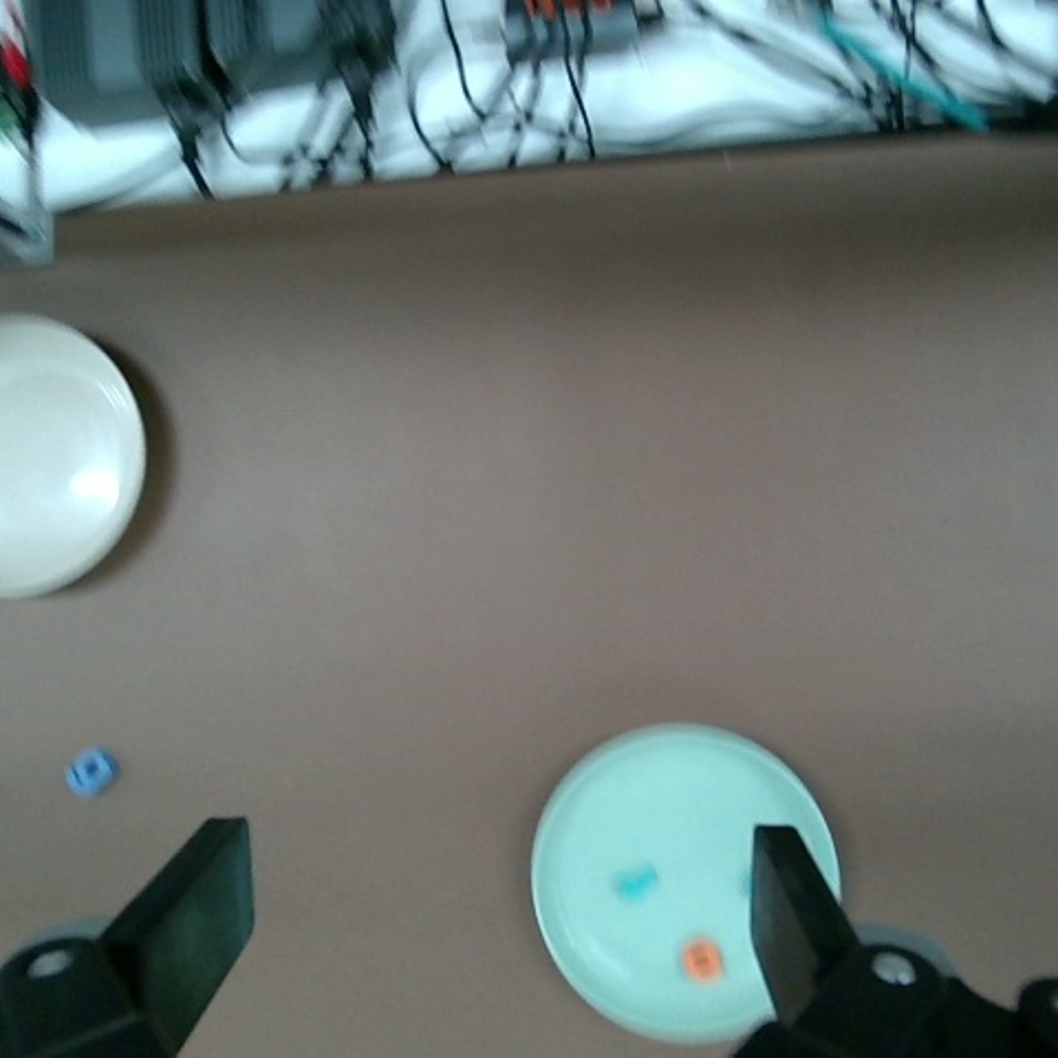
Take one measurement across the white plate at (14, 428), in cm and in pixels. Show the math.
Real span ≈ 20.3 cm
Opposite edges: (13, 316), (13, 596)
Apparent span = 596 - 316 = 280 px
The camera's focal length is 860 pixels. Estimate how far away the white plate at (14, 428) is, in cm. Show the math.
Distance = focal length × real span / apparent span = 860 × 20.3 / 280 = 62.4 cm
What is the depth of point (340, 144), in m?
0.622
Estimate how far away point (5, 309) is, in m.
0.641
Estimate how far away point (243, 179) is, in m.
0.628
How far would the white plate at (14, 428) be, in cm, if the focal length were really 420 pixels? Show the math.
Distance = focal length × real span / apparent span = 420 × 20.3 / 280 = 30.4 cm
